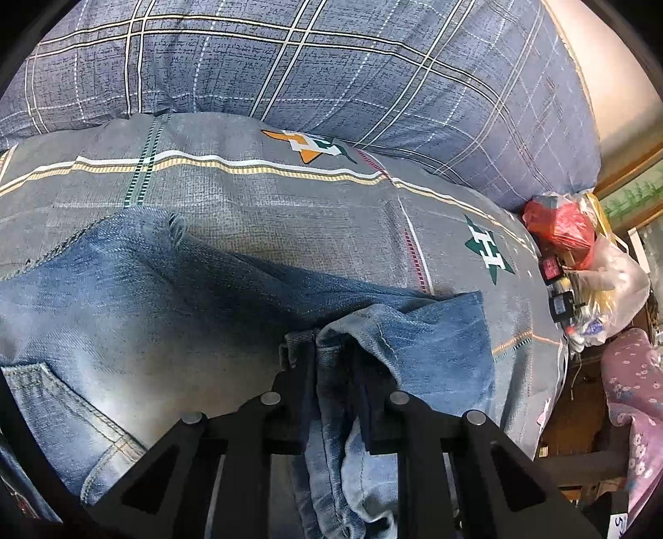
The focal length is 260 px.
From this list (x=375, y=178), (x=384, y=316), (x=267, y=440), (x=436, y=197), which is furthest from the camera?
(x=436, y=197)

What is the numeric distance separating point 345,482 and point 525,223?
0.699 metres

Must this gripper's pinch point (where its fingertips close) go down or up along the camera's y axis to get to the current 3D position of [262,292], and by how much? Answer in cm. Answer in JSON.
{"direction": "up", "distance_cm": 3.0}

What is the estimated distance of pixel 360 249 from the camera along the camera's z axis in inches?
7.56

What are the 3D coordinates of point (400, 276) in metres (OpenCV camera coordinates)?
(0.054, -0.005, 0.194)

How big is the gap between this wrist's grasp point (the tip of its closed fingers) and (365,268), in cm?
7.5

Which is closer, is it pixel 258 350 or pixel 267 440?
pixel 267 440

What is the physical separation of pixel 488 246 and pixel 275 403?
0.335 m

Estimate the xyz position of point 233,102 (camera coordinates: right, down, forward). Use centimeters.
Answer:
(-9.9, -18.4, 20.1)

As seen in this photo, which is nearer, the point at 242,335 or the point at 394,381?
the point at 394,381

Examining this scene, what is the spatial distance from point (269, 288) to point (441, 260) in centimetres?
17.3

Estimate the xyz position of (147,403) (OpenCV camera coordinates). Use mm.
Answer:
(-85, 56, 87)

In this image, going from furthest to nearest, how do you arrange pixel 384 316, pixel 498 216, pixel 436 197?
pixel 498 216 > pixel 436 197 > pixel 384 316

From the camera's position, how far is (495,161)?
1.172ft

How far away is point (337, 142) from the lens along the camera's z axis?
0.878 feet

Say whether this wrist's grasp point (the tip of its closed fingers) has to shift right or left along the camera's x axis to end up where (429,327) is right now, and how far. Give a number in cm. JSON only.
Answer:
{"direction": "right", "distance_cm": 5.6}

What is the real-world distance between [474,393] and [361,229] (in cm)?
15.0

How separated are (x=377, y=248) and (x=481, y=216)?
0.840 ft

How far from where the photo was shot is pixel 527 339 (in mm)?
262

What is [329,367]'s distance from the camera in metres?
0.111

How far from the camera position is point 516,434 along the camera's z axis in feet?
0.697

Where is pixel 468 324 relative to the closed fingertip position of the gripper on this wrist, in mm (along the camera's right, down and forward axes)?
(92, -7, 21)

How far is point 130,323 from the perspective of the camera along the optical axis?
9.4cm

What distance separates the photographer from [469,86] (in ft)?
0.754

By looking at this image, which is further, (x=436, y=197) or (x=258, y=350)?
(x=436, y=197)

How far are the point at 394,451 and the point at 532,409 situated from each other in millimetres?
358

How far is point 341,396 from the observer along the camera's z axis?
0.109 metres
